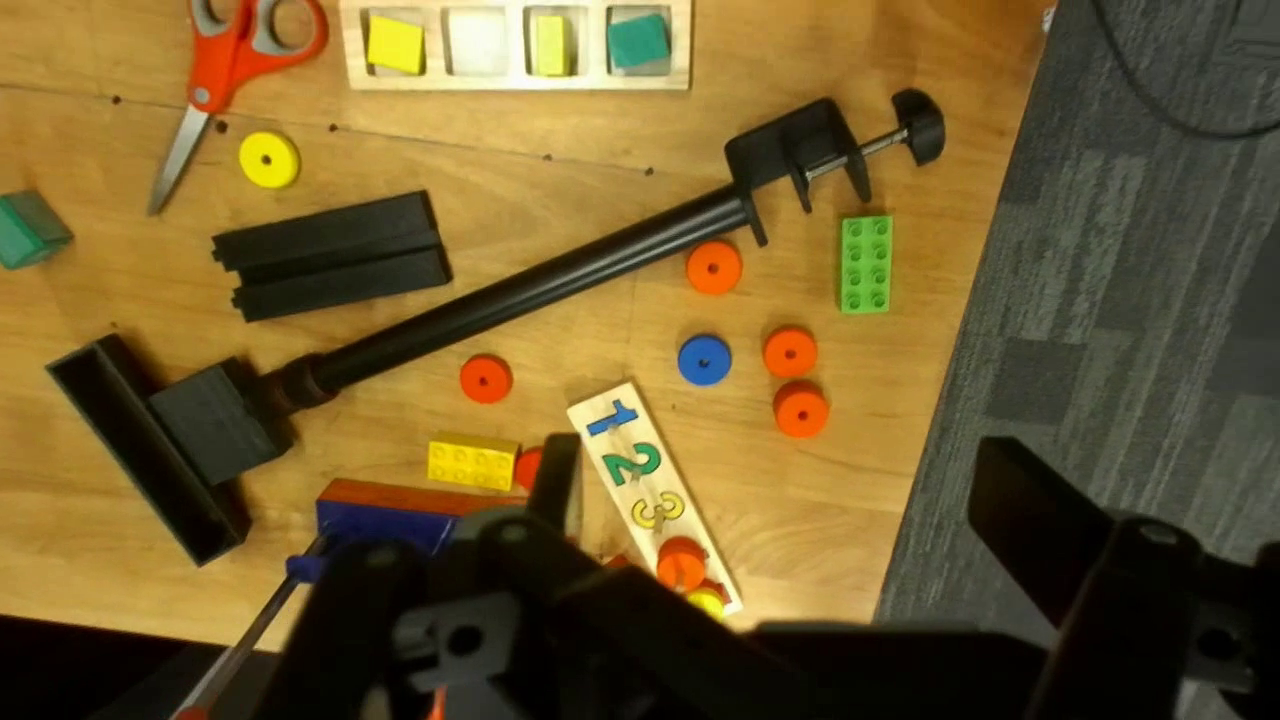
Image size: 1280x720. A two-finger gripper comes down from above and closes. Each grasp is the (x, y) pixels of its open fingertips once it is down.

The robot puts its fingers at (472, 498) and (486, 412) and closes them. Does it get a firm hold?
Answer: No

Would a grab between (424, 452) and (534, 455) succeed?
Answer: Yes

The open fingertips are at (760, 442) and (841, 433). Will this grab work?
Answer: No

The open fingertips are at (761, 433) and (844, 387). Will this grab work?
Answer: Yes

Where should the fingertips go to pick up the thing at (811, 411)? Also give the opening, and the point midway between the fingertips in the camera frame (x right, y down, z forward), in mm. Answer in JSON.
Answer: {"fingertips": [[761, 417], [838, 393]], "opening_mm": 57, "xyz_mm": [114, 30, 532]}

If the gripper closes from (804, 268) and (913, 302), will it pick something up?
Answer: Yes

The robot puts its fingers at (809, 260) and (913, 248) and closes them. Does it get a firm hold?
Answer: Yes

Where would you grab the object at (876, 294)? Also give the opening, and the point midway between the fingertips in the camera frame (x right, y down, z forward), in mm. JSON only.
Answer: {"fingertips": [[821, 262], [900, 259]], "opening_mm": 52, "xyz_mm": [146, -69, 493]}

